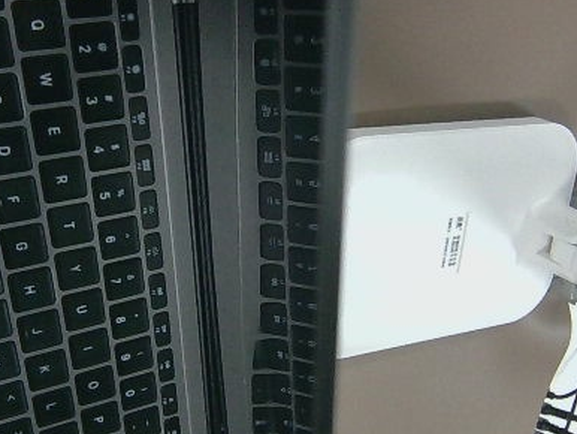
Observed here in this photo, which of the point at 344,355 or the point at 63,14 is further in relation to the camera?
the point at 344,355

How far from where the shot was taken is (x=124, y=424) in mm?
317

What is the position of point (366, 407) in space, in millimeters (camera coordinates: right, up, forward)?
(46, -112, 406)

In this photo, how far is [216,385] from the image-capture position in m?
0.336

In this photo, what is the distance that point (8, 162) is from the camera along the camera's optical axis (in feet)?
0.827

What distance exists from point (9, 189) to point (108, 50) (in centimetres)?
6.4

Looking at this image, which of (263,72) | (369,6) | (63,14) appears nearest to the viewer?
(63,14)

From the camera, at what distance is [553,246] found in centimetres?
36.9

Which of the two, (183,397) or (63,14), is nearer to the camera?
(63,14)

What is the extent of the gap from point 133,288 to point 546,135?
22.8cm

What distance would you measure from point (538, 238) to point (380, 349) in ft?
0.336

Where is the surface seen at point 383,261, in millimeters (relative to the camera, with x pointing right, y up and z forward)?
(47, -22, 348)

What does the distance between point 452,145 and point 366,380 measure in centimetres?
14.3

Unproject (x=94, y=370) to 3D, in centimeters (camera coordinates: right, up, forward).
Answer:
(-8.5, -6.7, 29.9)

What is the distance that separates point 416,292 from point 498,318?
68 mm

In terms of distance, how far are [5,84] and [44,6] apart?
0.031 m

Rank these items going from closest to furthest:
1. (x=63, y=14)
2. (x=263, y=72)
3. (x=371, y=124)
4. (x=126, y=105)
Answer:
1. (x=63, y=14)
2. (x=126, y=105)
3. (x=263, y=72)
4. (x=371, y=124)

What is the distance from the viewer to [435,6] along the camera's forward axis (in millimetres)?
333

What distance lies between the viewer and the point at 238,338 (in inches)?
13.13

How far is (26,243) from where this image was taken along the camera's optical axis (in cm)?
26.5

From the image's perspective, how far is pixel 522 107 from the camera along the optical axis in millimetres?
385

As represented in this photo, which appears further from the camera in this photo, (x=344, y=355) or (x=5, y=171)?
(x=344, y=355)

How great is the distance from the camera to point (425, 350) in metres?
0.414
